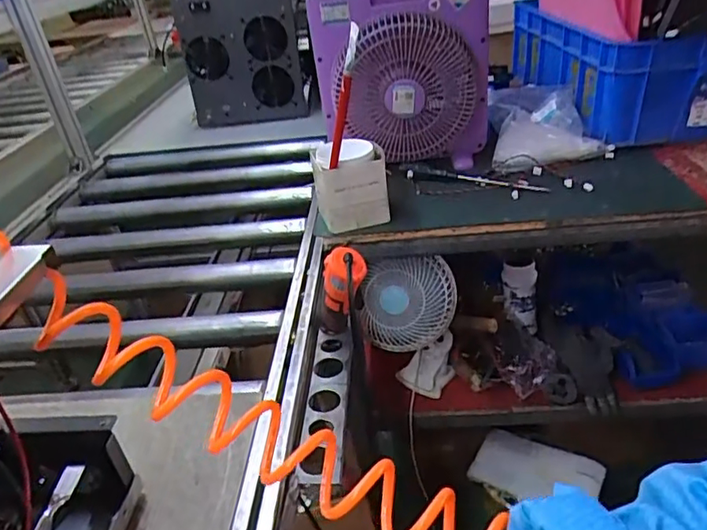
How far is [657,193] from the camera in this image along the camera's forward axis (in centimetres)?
90.1

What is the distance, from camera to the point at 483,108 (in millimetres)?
1044

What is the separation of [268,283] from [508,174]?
0.460 m

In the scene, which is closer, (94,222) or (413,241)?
(413,241)

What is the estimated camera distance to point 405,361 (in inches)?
45.26

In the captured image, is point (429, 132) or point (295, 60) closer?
point (429, 132)

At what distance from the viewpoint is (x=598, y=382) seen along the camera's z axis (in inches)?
43.12

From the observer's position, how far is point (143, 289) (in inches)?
37.53

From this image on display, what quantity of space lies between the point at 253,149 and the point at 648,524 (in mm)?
1113

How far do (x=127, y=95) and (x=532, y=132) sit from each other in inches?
48.64

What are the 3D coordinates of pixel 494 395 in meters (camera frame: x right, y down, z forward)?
(0.274, 0.254, 1.105)

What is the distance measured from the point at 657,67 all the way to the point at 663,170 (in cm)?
17.5

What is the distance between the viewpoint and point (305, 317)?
790 millimetres

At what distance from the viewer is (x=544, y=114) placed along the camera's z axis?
1.065 metres

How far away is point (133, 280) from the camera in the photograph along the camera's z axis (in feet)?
3.079

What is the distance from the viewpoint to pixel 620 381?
109.9 cm

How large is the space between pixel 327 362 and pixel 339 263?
164 millimetres

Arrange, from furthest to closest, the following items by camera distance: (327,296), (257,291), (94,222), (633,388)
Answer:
(94,222)
(633,388)
(257,291)
(327,296)

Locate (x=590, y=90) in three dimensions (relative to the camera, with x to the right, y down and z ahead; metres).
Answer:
(0.441, -0.326, 1.061)

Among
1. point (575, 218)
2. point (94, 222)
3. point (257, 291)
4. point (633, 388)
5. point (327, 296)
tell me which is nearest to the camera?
point (327, 296)

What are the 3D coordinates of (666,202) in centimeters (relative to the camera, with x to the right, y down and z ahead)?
(48.8, -9.8, 89.0)

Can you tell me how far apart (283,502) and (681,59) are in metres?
0.952

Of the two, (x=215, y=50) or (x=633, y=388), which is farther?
(x=215, y=50)
